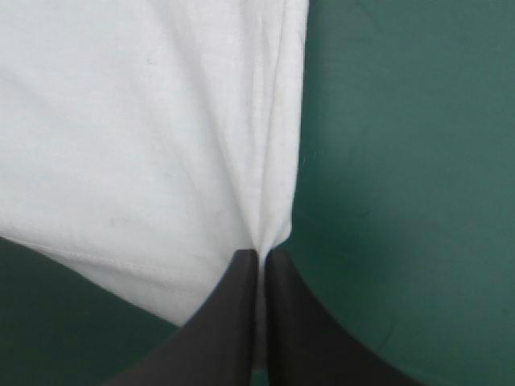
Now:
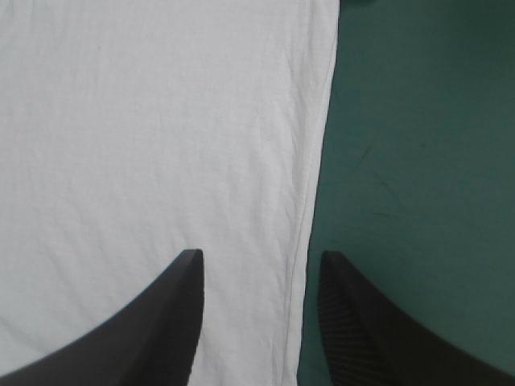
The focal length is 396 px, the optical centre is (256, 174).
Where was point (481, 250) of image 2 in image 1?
[470, 66]
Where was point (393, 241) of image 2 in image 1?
[369, 69]
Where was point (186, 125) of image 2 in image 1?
out of view
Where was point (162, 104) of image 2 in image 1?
out of view
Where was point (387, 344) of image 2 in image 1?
on the gripper
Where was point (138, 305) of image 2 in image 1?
on the gripper
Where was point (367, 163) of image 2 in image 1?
out of view
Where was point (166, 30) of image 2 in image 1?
out of view
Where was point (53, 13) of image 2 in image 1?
out of view
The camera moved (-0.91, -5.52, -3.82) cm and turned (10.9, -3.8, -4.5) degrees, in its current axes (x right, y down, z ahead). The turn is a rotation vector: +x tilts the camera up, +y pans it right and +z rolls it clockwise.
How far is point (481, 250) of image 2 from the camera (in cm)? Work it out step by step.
Same point in image 1: (470, 66)
Lens distortion: small
Corrected for the turn = (470, 66) rotated by (-10.9, 3.8, 4.5) degrees = (503, 159)
Shift in y = 159 - 250 = -91 px
Pixels from centre = 159 - 174 = -15 px
Depth = (focal length × move down - pixels from centre × move ahead) / shift = (396 × (-5.52) - (-15) × (-3.82)) / (-91) = (-2185.92 - 57.3) / (-91) = -2243.22 / (-91) = 24.7 cm
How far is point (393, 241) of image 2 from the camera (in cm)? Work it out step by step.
Same point in image 1: (369, 69)
Lens distortion: small
Corrected for the turn = (369, 69) rotated by (-10.9, 3.8, 4.5) degrees = (399, 155)
Shift in y = 155 - 241 = -86 px
Pixels from centre = 155 - 174 = -19 px
Depth = (focal length × move down - pixels from centre × move ahead) / shift = (396 × (-5.52) - (-19) × (-3.82)) / (-86) = (-2185.92 - 72.58) / (-86) = -2258.5 / (-86) = 26.3 cm
